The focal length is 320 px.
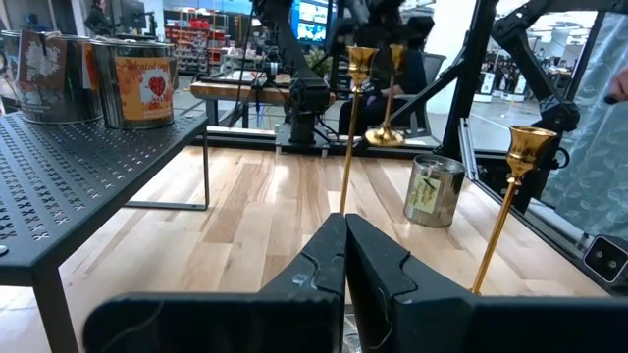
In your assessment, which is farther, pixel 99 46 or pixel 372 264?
pixel 99 46

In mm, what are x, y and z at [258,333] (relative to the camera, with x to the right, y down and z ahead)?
(-7, 18, 36)

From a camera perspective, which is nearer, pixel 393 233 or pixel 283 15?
pixel 393 233

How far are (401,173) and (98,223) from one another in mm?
637

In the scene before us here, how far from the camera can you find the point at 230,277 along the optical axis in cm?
36.0

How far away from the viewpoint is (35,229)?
0.173m

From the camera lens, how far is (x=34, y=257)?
15.4cm

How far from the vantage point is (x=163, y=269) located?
36.2 centimetres

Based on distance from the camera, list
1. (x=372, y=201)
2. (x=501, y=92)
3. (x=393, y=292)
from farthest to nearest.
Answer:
(x=501, y=92) → (x=372, y=201) → (x=393, y=292)

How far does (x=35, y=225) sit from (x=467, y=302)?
0.226 meters

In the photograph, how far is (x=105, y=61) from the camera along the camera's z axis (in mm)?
334

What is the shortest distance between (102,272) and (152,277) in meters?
0.057

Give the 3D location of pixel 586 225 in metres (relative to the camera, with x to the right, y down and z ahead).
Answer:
(2.174, 0.370, 2.532)

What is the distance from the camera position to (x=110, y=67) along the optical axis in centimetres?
33.5

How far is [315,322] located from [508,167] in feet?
3.209

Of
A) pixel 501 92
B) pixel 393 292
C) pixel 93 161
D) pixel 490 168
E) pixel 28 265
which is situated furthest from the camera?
pixel 501 92

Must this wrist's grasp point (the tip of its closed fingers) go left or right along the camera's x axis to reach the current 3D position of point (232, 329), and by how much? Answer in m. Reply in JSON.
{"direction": "left", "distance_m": 0.020}

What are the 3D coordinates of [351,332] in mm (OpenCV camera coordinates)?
(33, 142, 292)

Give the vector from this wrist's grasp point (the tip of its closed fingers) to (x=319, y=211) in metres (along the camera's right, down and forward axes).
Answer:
(-0.005, 0.034, 0.418)

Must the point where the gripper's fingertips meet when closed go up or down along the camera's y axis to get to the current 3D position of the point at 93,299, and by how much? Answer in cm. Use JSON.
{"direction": "down", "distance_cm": 10.0}

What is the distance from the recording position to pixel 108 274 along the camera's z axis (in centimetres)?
34.5

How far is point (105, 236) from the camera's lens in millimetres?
408

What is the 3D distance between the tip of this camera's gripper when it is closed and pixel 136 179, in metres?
0.207

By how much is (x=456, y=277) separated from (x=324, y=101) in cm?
48.7

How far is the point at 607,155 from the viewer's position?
2393mm

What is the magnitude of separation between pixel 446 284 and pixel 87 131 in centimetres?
39.8

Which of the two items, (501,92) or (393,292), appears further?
(501,92)
